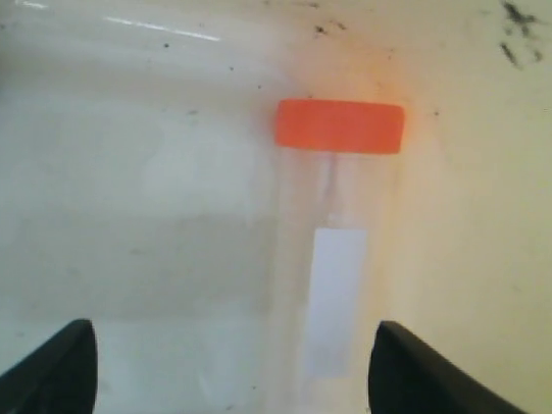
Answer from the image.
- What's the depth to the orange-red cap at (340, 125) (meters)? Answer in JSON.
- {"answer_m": 0.130}
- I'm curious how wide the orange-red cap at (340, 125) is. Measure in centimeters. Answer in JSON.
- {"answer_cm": 1.3}
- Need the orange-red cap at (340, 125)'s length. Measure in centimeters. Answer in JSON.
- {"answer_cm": 3.5}
